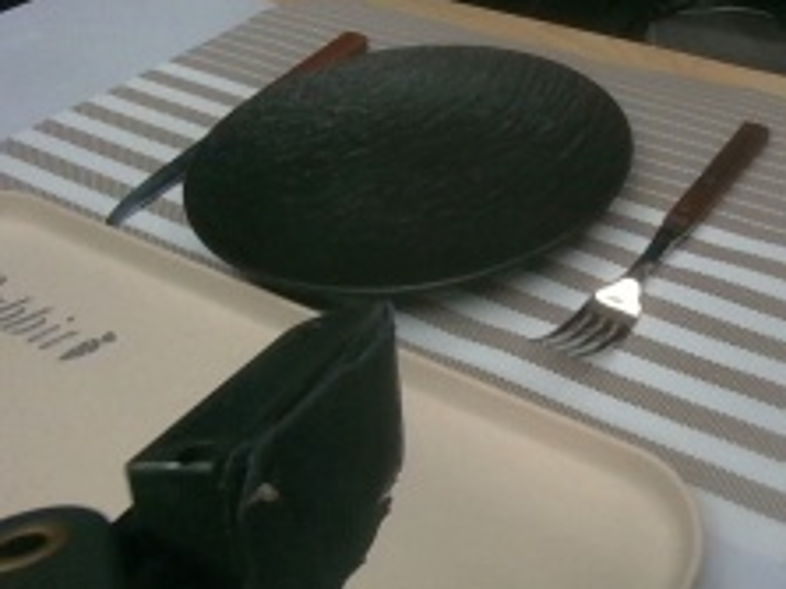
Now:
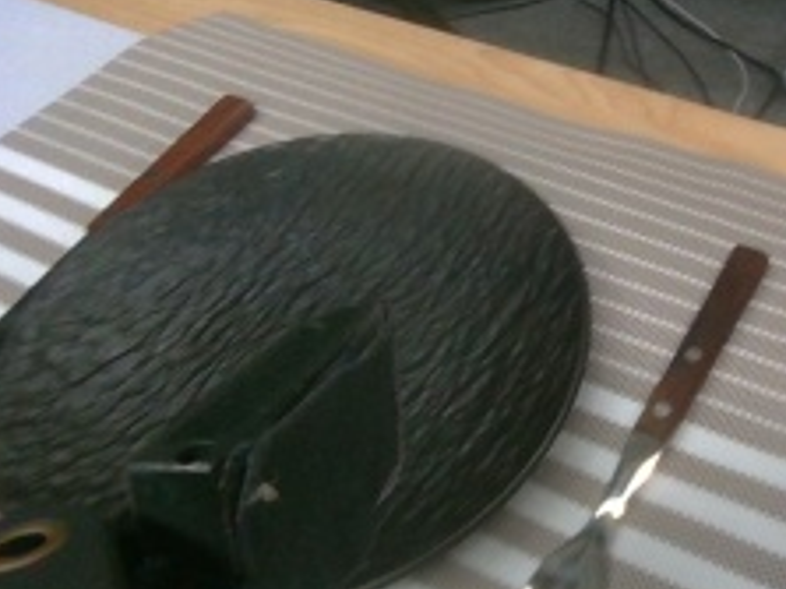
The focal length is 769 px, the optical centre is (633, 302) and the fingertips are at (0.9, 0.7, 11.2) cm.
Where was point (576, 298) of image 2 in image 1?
[623, 136]
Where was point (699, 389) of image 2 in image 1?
[712, 206]
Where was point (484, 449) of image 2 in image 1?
[546, 213]
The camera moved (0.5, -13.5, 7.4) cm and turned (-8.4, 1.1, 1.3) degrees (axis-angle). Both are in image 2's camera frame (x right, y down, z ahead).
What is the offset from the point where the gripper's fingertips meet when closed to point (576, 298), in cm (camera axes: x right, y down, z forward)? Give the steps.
In image 1: (623, 136)
Lens distortion: small
Without the rotation = (623, 136) rotated by (8.4, -1.1, -1.3) degrees = (602, 14)
Shift in y = 14 − 298 = -284 px
Pixels from centre = 14 − 302 = -288 px
Depth = (focal length × move down − pixels from centre × move ahead) ÷ shift = (769 × (-13.5) − (-288) × 7.4) ÷ (-284) = (-10381.5 − (-2131.2)) ÷ (-284) = -8250.3 ÷ (-284) = 29.1 cm
Right of the camera = (x − centre x) × depth ÷ focal length = (576 − 633) × 29.1 ÷ 769 = -2.2 cm
Down from the camera = (y − centre y) × depth ÷ focal length = (298 − 302) × 29.1 ÷ 769 = -0.2 cm
Offset = (right, down, depth) − fingertips = (-2.2, -0.2, 29.1) − (0.9, 0.7, 11.2) = (-3.1, -0.9, 17.9) cm
Between the fingers? no
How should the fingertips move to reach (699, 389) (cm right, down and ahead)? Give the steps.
In image 1: (712, 206)
Lens distortion: small
Without the rotation = (712, 206) rotated by (8.4, -1.1, -1.3) degrees = (696, 87)
Shift in y = 87 − 389 = -302 px
Pixels from centre = 87 − 302 = -215 px
Depth = (focal length × move down − pixels from centre × move ahead) ÷ shift = (769 × (-13.5) − (-215) × 7.4) ÷ (-302) = (-10381.5 − (-1591)) ÷ (-302) = -8790.5 ÷ (-302) = 29.1 cm
Right of the camera = (x − centre x) × depth ÷ focal length = (699 − 633) × 29.1 ÷ 769 = 2.5 cm
Down from the camera = (y − centre y) × depth ÷ focal length = (389 − 302) × 29.1 ÷ 769 = 3.3 cm
Offset = (right, down, depth) − fingertips = (2.5, 3.3, 29.1) − (0.9, 0.7, 11.2) = (1.6, 2.6, 17.9) cm
Between the fingers? no
